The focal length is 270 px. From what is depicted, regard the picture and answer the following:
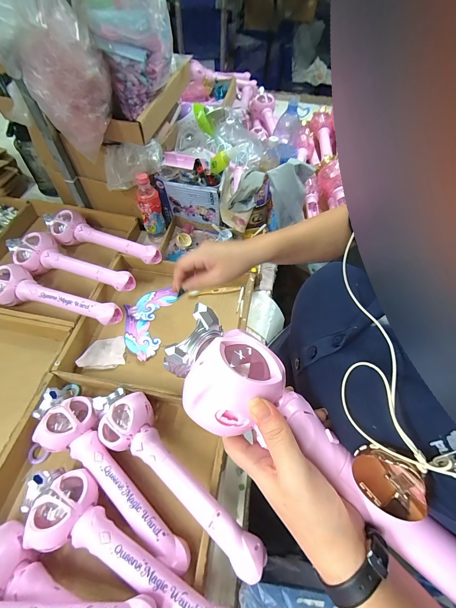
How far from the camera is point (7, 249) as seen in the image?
0.728 meters

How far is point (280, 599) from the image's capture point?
34.3 centimetres

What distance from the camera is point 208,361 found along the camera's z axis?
0.699 ft

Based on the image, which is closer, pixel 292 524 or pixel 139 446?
pixel 292 524

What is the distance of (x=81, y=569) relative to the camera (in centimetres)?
42.4

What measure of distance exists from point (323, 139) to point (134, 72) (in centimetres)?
79.7

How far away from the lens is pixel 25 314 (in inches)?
23.94

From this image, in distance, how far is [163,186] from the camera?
75.0cm

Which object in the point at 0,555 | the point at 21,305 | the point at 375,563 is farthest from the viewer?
the point at 21,305

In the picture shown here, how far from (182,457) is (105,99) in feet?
2.452

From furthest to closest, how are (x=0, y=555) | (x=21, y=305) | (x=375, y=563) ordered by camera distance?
(x=21, y=305) > (x=0, y=555) > (x=375, y=563)

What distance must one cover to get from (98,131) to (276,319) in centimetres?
60.0

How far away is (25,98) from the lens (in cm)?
57.9

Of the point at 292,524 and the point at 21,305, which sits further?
the point at 21,305

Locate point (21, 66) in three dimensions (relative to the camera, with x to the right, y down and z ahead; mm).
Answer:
(-369, -424, 480)

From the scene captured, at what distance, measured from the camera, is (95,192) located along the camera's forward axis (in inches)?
30.83

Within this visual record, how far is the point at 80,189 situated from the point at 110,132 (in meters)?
0.236

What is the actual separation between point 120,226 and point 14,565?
76.7 cm

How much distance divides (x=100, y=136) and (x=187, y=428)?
0.659 m

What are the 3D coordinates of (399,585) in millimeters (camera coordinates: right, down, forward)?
(112, 183, 175)

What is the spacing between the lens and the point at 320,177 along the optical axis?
91.9cm

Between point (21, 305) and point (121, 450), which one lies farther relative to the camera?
point (21, 305)

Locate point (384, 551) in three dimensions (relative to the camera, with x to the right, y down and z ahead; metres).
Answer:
(0.102, 0.161, 0.176)
